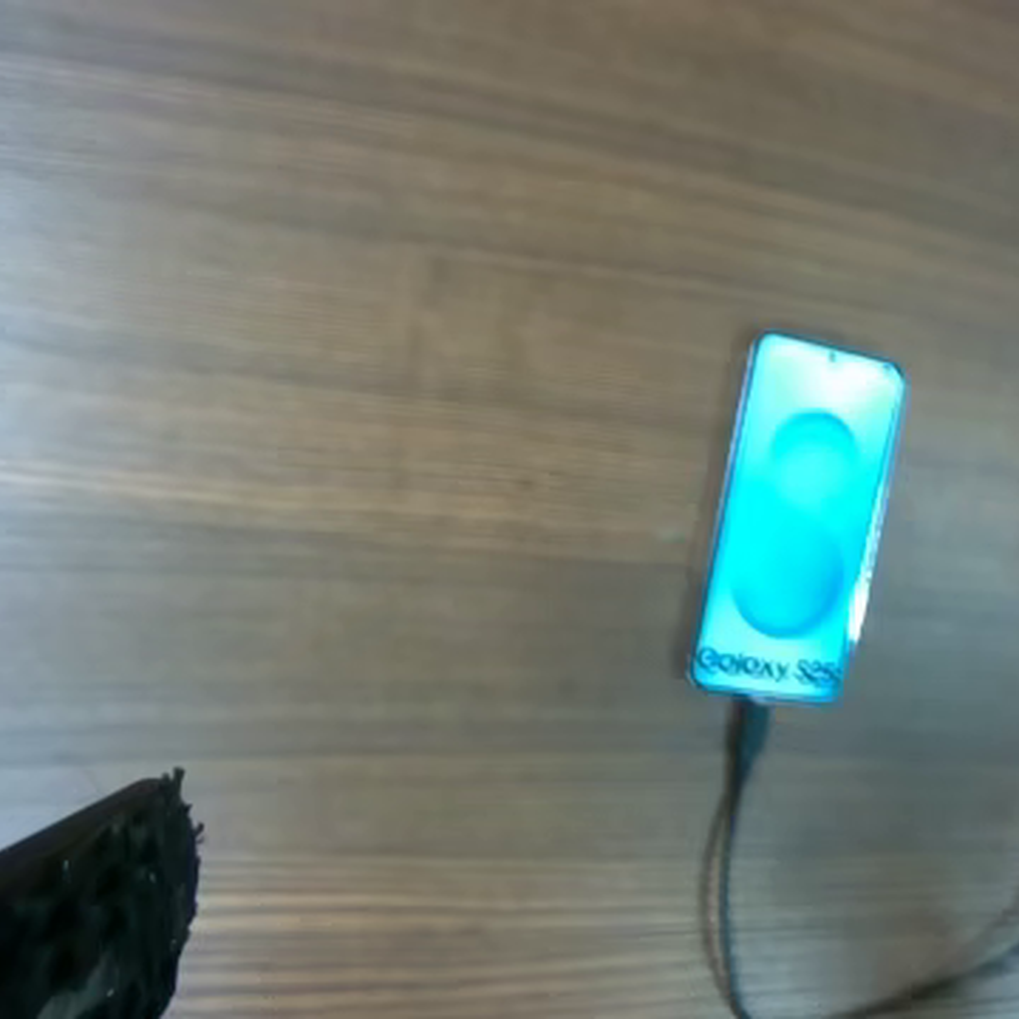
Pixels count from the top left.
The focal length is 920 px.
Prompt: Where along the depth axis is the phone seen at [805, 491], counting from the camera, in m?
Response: About 0.376 meters.

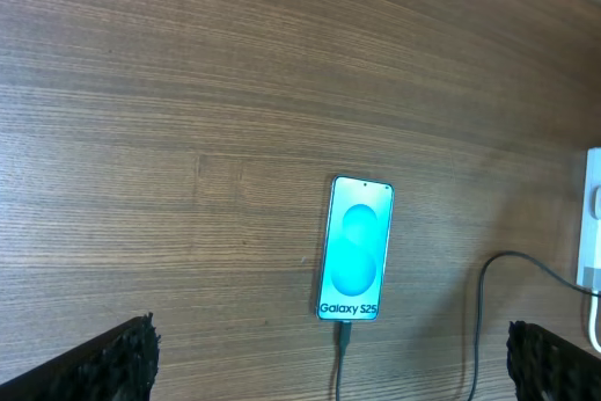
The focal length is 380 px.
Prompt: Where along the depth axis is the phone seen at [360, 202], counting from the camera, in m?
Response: About 0.389 meters.

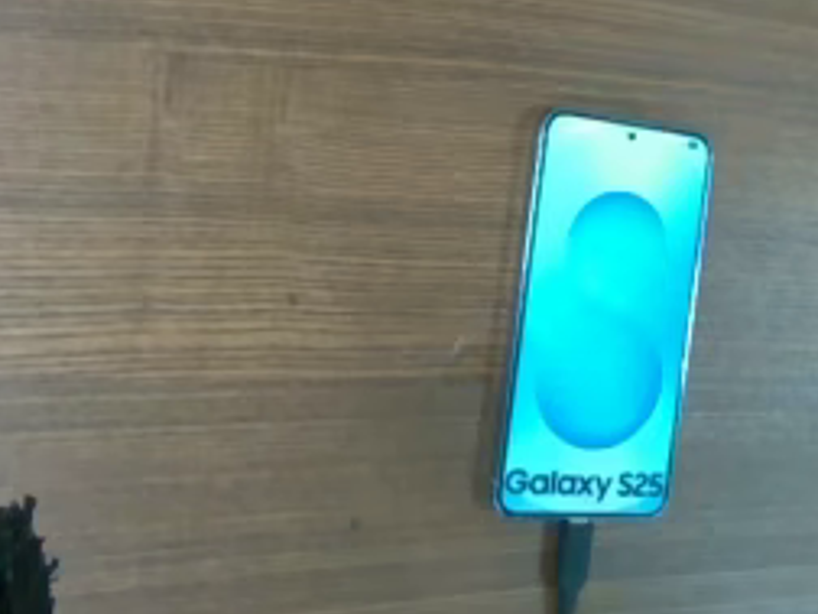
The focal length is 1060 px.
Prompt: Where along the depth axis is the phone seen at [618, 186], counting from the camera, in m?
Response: About 0.388 meters.

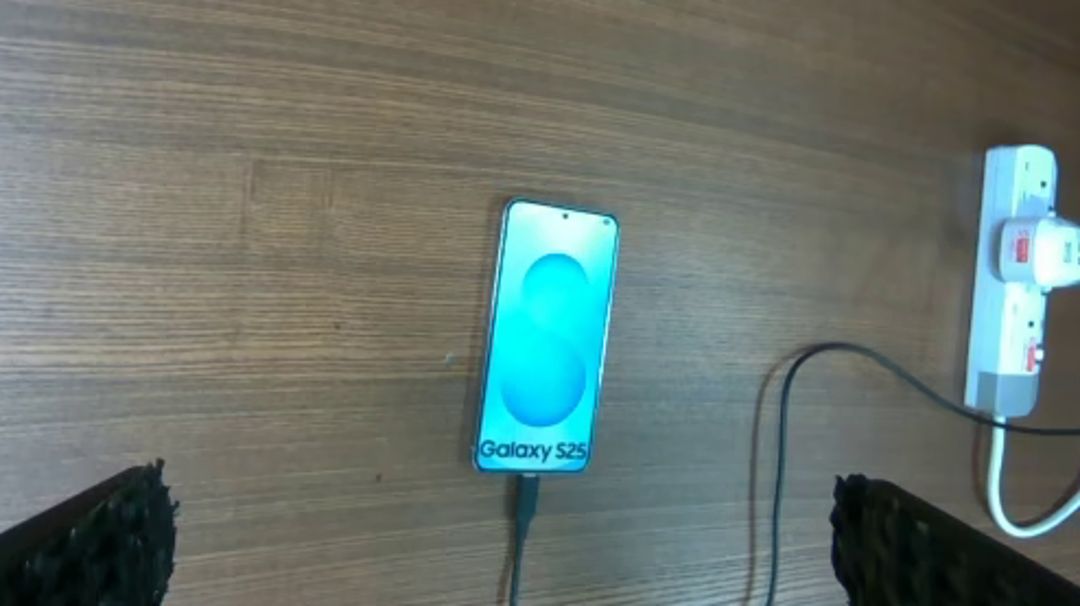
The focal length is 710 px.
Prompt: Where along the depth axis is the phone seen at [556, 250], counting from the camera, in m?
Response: About 0.388 meters.

